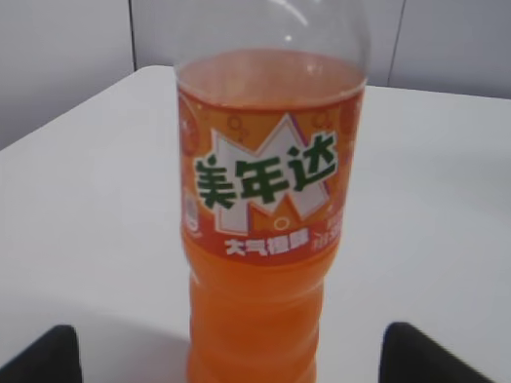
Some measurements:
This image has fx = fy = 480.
<question>Is the tool tip left of the bottle near (x=263, y=293)? (yes/no)</question>
<answer>yes</answer>
<question>how far ahead along the gripper direction is the bottle near (x=263, y=293)</question>
<answer>4.4 cm in the pointing direction.</answer>
